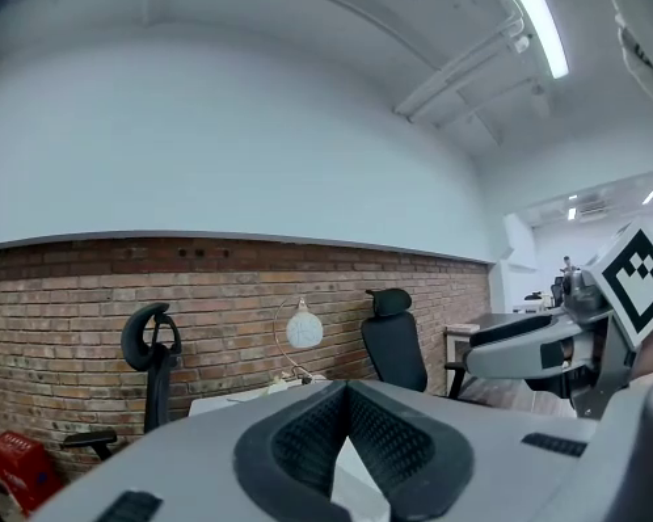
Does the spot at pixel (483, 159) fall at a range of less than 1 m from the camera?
no
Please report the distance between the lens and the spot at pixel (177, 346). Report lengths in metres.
about 0.50 m
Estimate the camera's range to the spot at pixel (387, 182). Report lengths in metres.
about 1.28 m
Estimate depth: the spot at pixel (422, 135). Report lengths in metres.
about 1.72 m
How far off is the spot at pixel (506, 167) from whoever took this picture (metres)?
about 2.04 m
